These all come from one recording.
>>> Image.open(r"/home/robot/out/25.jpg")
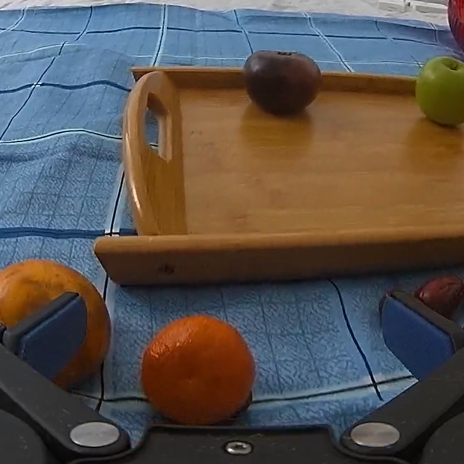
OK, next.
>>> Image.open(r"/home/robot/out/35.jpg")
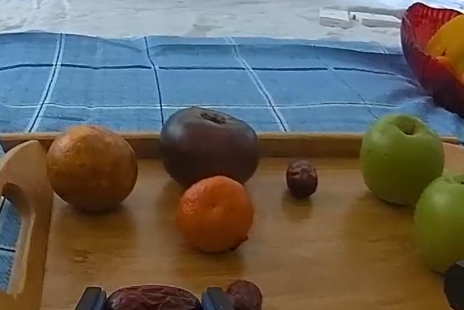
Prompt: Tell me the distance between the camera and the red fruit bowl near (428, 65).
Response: about 0.530 meters

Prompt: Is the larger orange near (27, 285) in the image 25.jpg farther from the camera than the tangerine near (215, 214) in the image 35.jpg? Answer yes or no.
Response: no

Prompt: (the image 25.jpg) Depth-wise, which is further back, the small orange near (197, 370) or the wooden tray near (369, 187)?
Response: the wooden tray

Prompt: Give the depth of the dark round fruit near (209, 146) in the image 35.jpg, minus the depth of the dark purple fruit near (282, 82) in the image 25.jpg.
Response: -0.057 meters

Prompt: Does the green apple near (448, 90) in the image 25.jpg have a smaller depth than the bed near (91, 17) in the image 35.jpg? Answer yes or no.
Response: yes

